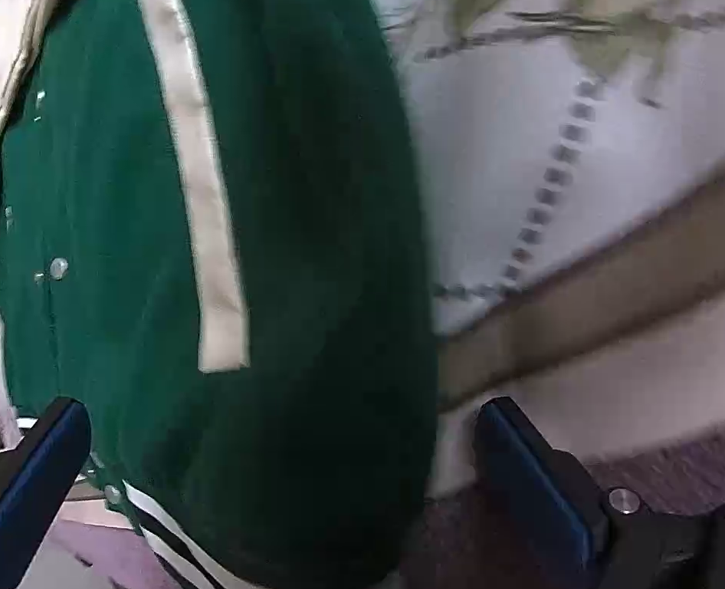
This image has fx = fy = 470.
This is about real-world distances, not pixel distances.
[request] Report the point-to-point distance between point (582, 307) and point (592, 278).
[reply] 0.7 cm.
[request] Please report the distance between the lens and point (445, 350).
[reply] 12.1 cm.
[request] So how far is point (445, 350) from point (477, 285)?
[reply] 1.9 cm.
